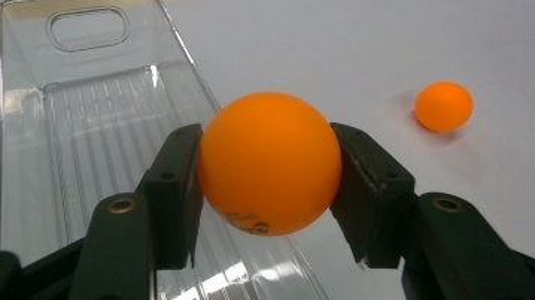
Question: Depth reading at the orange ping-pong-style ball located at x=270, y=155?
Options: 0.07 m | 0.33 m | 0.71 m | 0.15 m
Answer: 0.07 m

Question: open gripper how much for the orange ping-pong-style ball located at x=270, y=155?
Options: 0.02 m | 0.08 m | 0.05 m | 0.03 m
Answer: 0.03 m

